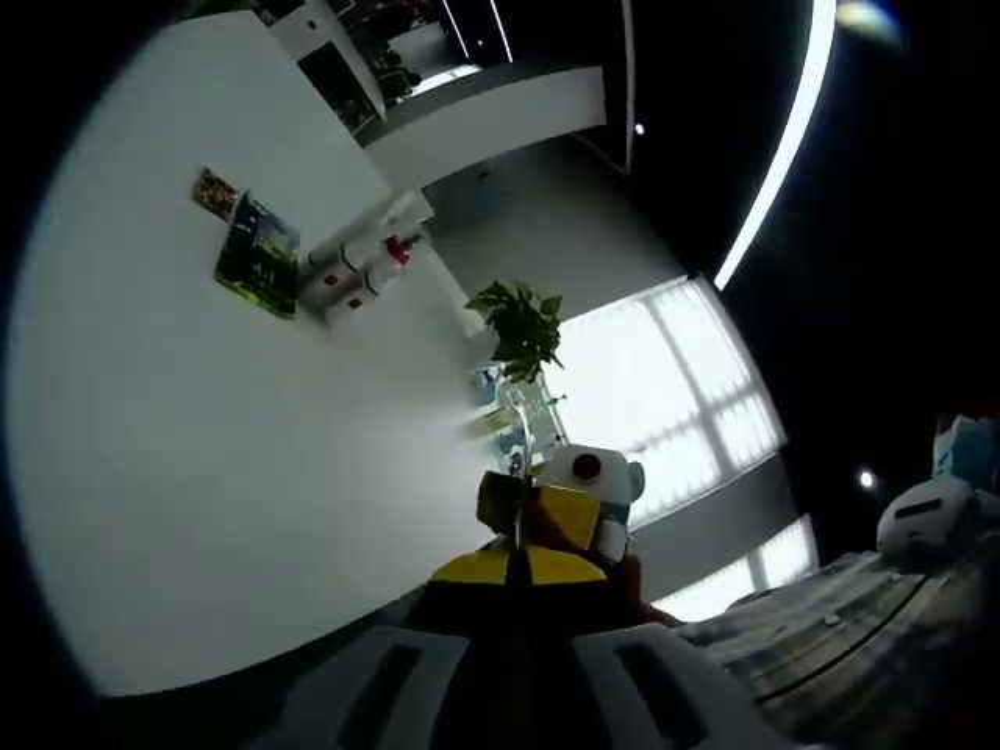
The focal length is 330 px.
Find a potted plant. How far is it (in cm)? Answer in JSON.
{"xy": [522, 319], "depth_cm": 111.6}
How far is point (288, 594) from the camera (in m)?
0.17
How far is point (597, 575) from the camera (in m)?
0.08
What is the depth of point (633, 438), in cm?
237.8
